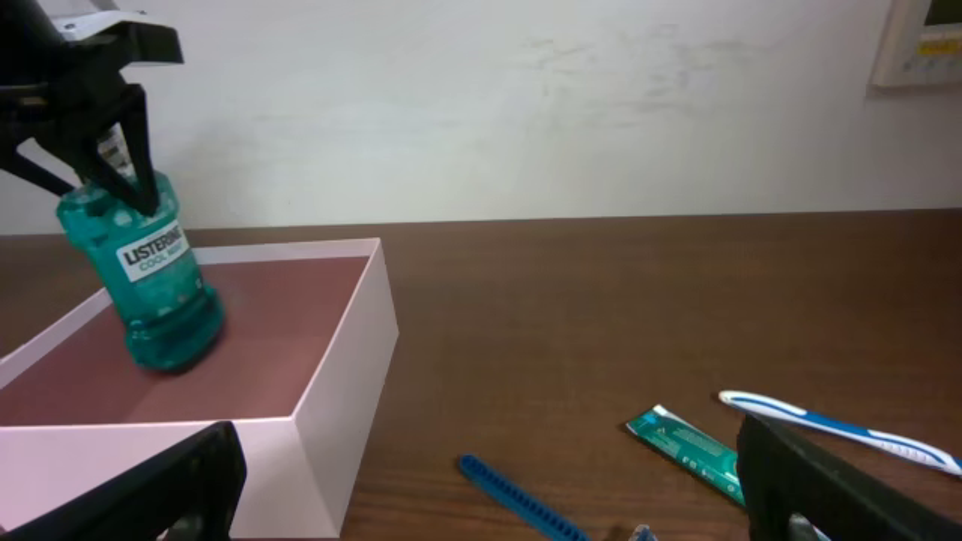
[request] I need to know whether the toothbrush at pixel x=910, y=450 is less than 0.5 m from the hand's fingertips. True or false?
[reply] True
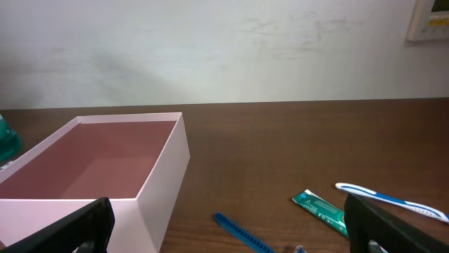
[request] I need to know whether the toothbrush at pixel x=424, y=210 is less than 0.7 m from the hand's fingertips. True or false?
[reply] True
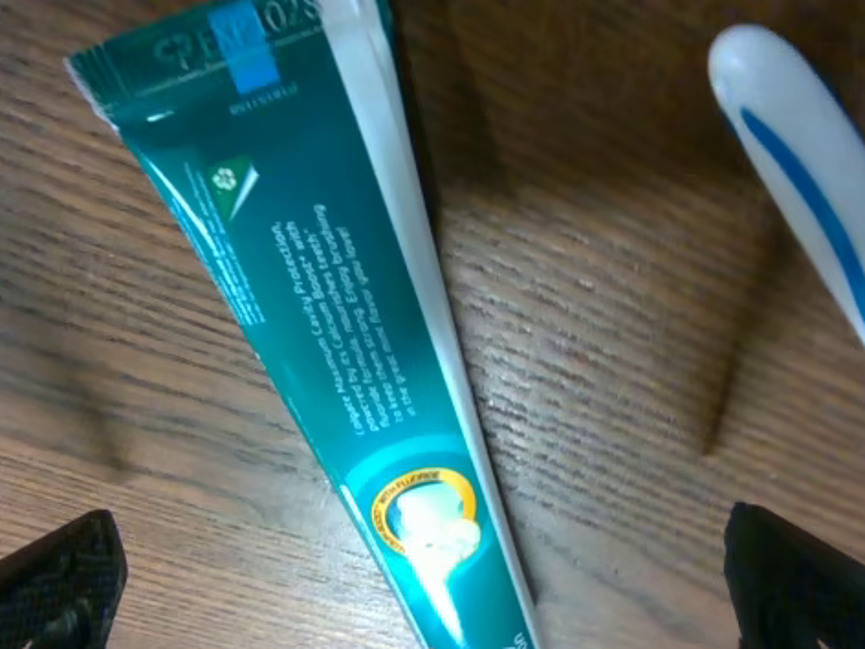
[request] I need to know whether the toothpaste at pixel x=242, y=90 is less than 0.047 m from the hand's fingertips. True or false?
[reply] False
